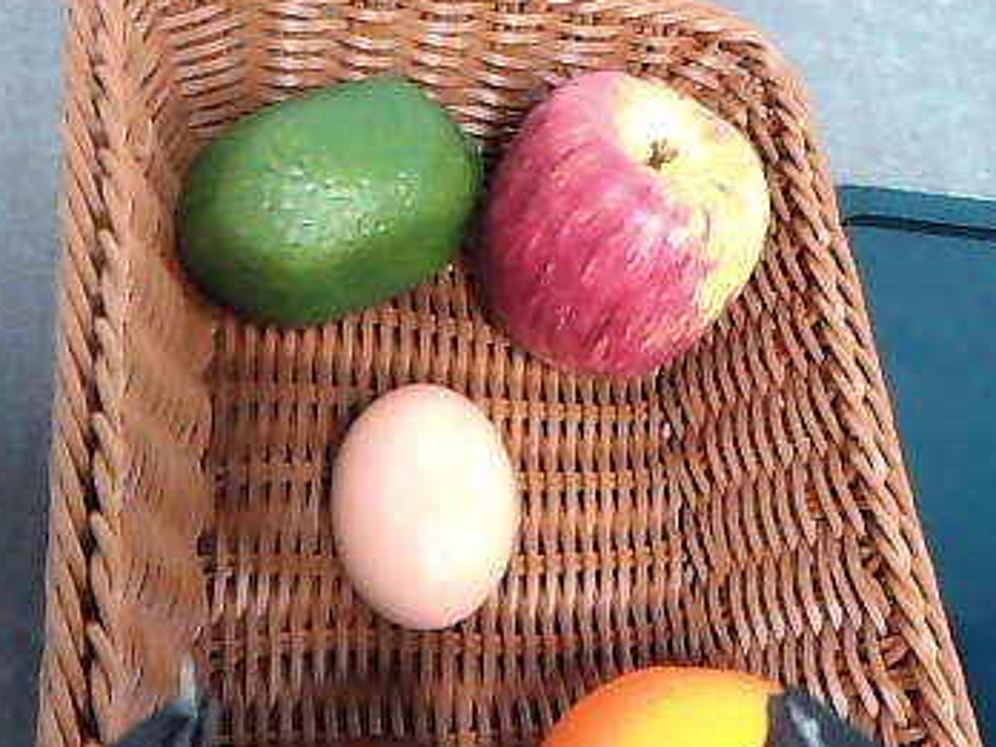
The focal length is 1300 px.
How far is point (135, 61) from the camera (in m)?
0.31
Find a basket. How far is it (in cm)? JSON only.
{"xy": [714, 505], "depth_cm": 34.9}
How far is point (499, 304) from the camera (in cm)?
34.0
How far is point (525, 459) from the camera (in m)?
0.35
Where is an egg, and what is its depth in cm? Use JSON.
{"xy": [422, 479], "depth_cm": 29.4}
